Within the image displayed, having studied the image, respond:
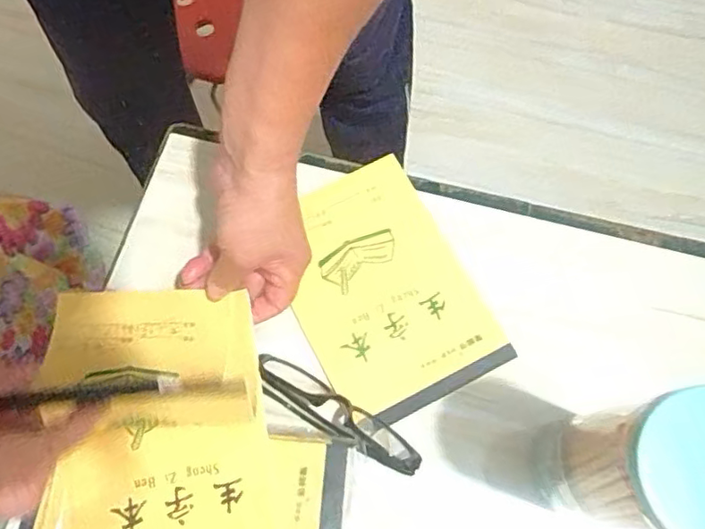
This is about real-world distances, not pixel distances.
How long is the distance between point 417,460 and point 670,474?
195mm

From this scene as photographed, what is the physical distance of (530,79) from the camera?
1.26 metres

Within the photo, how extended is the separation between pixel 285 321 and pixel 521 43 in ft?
3.45

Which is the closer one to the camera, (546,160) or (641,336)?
(641,336)

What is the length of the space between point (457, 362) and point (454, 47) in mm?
998

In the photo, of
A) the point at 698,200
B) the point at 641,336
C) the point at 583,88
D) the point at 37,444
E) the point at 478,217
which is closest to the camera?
the point at 37,444

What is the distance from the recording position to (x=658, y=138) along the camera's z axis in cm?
114.1

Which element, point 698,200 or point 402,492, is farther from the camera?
point 698,200

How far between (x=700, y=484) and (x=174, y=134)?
438mm

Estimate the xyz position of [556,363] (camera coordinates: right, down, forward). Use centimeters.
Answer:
(19.5, 9.4, 57.8)

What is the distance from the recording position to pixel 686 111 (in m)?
1.16

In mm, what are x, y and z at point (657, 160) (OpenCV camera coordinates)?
(566, -194, 1125)

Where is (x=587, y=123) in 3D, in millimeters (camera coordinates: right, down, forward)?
(461, -277, 1190)

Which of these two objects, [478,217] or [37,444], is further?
[478,217]

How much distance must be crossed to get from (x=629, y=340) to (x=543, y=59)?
90.9 cm

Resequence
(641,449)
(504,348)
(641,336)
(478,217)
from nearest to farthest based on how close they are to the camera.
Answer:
1. (641,449)
2. (504,348)
3. (641,336)
4. (478,217)

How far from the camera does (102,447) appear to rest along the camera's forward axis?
0.40 meters

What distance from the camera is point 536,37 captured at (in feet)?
4.20

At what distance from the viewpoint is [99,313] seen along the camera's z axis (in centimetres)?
43.8

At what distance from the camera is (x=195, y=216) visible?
0.48 meters

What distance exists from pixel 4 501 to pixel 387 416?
24.3 cm

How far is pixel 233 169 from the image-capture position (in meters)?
0.37

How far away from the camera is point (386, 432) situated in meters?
0.42
